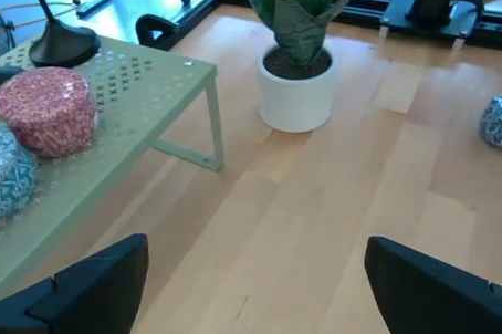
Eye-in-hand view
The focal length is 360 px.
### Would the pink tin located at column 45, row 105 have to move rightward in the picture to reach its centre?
yes

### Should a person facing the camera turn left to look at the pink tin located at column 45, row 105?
no

